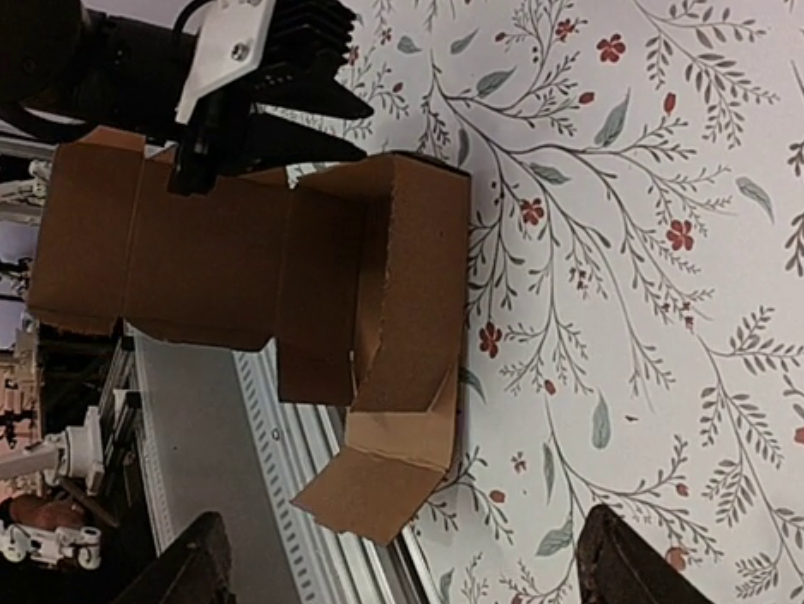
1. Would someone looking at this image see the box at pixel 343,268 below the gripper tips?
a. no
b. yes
a. no
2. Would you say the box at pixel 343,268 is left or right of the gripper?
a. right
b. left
b. left
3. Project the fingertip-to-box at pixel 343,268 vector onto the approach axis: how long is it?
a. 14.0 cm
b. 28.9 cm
b. 28.9 cm
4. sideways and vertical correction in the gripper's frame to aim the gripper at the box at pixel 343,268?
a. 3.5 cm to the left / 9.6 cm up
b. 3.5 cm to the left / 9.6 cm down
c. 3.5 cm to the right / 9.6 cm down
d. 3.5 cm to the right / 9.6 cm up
b. 3.5 cm to the left / 9.6 cm down
